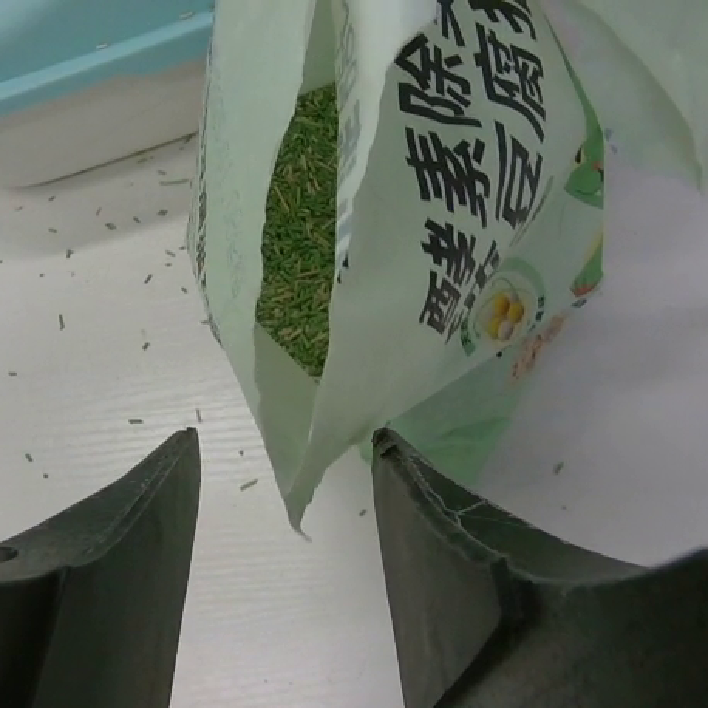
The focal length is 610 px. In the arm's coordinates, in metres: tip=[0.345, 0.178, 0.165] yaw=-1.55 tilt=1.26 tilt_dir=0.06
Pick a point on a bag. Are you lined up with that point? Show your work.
Bag: at (428, 192)
Where the gripper would land if lowered vertically: (331, 523)
Offset right in the image ≈ 0.036 m
Offset up in the image ≈ 0.046 m
Image right, in the arm's axes = (cos(yaw), sin(yaw)) = (cos(-1.55), sin(-1.55)) = (0.021, -1.000)
Image up, in the arm's axes = (-sin(yaw), cos(yaw)) = (1.000, 0.021)
Move = offset right * image right + offset up * image up = 0.036 * (0.021, -1.000) + 0.046 * (1.000, 0.021) = (0.047, -0.035) m
Target = tip + move = (0.345, 0.178) + (0.047, -0.035) = (0.392, 0.143) m
Length of the move = sqrt(0.047^2 + (-0.035)^2) = 0.059 m
Lined up (within 0.02 m)? 0.059 >= 0.02, so no
